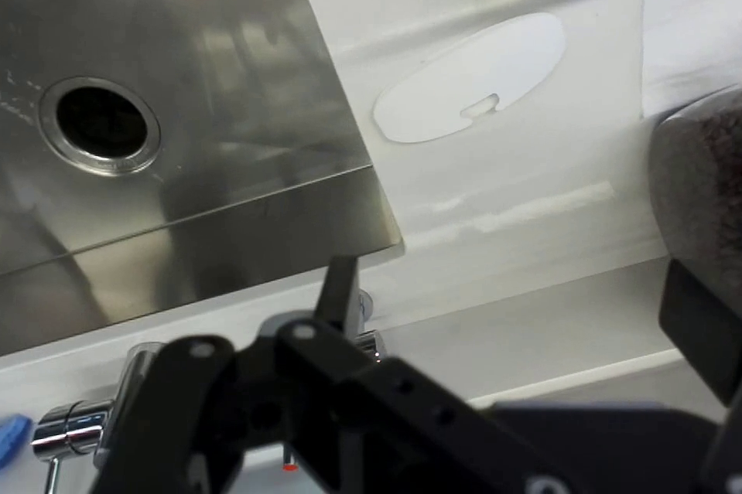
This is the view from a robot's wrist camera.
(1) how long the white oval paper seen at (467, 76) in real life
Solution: 5.9in
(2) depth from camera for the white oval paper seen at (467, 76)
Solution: 16.2in
